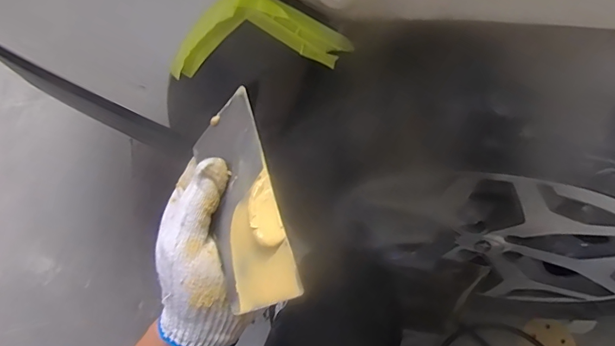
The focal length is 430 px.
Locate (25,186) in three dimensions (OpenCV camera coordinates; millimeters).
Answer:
(-719, 35, 1095)

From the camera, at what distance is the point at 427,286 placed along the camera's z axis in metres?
0.791

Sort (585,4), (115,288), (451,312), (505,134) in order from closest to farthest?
(585,4) < (505,134) < (451,312) < (115,288)

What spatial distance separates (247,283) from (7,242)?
103.7 cm

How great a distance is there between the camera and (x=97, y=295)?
3.186ft

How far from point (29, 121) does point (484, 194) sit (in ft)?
3.810

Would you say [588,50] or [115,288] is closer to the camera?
[588,50]

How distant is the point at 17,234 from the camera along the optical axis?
1055 millimetres

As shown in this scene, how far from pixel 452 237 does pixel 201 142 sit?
483 mm

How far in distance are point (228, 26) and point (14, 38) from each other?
1.160 meters

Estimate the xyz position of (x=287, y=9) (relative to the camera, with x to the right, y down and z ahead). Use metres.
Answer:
(-0.014, -0.118, 0.313)

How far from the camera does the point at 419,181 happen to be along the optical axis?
19.43 inches

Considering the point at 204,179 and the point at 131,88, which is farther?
the point at 131,88

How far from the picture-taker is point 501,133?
406 millimetres

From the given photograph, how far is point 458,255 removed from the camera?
0.728 m

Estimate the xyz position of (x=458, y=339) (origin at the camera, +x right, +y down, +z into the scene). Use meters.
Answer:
(0.311, 0.343, 0.897)

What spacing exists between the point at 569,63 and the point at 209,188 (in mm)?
295

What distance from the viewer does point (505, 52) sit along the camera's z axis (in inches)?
14.39

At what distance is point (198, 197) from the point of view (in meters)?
0.296

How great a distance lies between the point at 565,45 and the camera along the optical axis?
13.47 inches

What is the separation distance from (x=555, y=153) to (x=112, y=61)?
1324 millimetres

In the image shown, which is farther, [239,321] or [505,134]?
[505,134]

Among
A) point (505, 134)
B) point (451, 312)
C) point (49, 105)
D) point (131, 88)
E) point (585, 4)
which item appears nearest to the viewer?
point (585, 4)
